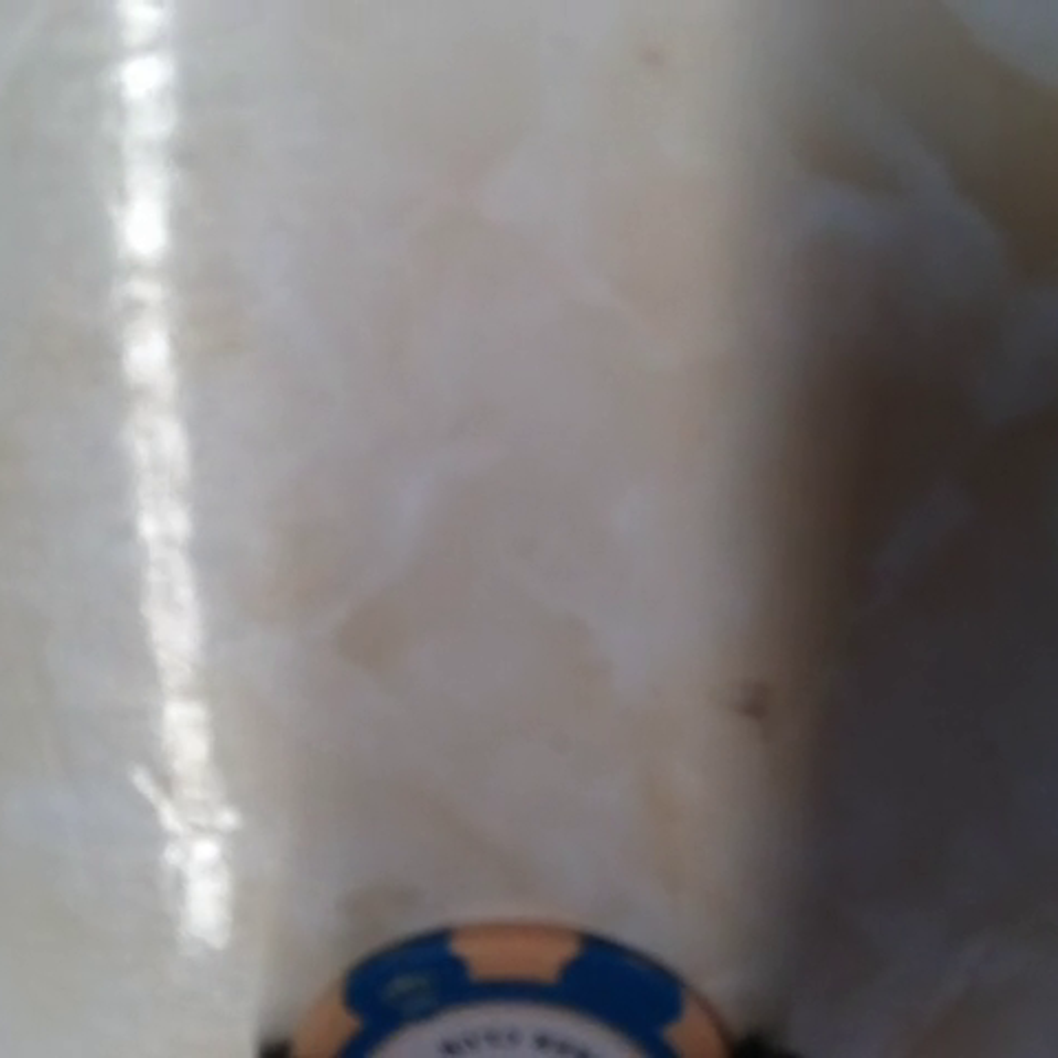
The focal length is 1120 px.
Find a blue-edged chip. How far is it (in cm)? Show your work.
Position in the image: (505, 1003)
Edge pixels: (329, 989), (693, 989)
Apparent size = 693 - 329 = 364 px
Physical size ≈ 3.1 cm
Distance = focal length × physical size / apparent size = 1120 × 3.1 / 364 = 9.5 cm
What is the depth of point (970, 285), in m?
0.07
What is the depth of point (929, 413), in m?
0.08
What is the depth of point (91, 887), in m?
0.09
